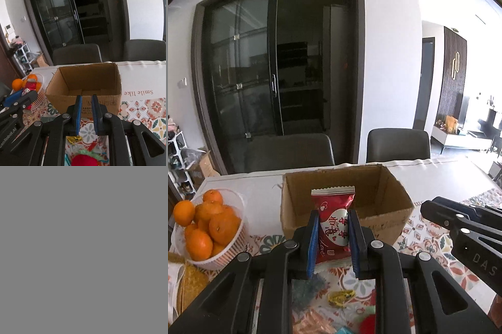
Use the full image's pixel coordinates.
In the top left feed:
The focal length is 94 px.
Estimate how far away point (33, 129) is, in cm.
6.2
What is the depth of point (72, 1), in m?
1.07
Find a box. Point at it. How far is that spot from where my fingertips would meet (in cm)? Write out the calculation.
Where the fingertips would meet: pixel (86, 99), depth ≈ 12.9 cm
Box: pixel (85, 85), depth ≈ 42.1 cm
Ahead = object depth - fingertip depth = 42.1 - 12.9 = 29.2 cm
Right of the fingertips ≈ -0.6 cm
Down from the fingertips ≈ 2.0 cm
Distance = √(ahead² + right² + down²) = √(29.2² + (-0.6)² + 2.0²) = 29.3 cm
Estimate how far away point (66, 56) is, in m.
0.67
